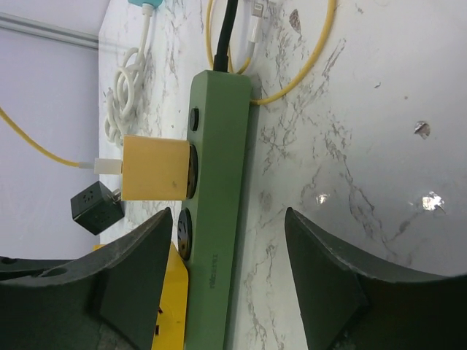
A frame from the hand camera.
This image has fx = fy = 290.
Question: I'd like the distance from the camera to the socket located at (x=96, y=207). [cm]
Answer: approx. 46.5 cm

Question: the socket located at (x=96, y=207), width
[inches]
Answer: approx. 3.1 in

